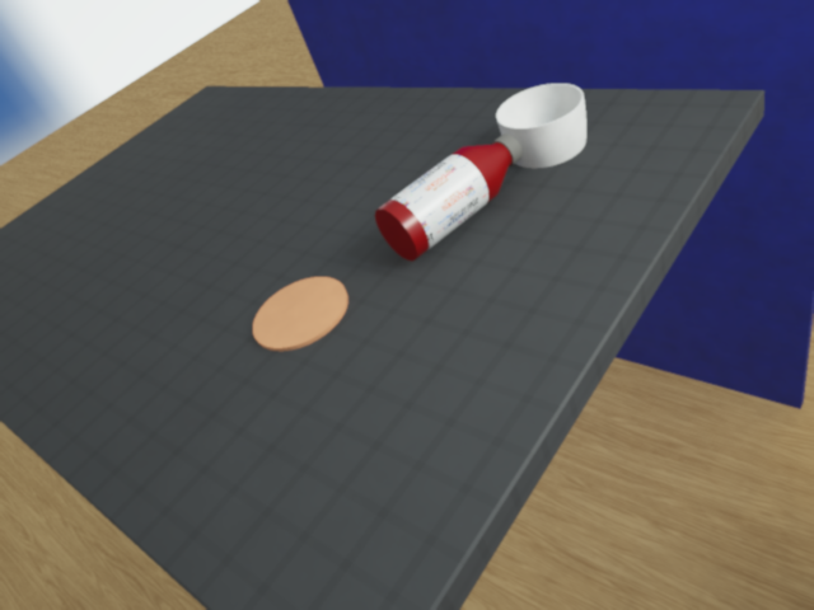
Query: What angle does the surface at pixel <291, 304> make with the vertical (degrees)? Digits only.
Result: 90
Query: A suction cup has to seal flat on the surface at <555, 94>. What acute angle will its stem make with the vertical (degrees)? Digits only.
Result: 88
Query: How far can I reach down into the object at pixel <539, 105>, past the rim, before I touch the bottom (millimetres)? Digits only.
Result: 41
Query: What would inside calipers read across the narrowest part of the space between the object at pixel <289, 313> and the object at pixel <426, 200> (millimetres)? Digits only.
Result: 59
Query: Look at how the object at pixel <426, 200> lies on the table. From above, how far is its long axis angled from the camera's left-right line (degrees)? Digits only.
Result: 39
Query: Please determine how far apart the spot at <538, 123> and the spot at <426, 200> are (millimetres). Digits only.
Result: 204
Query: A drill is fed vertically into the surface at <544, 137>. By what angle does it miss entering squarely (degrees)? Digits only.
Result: 88
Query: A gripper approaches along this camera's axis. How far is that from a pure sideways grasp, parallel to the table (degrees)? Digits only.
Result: 39
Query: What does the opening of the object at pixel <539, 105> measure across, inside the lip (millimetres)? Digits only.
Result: 83
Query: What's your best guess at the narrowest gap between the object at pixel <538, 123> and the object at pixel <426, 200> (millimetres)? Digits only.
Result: 6
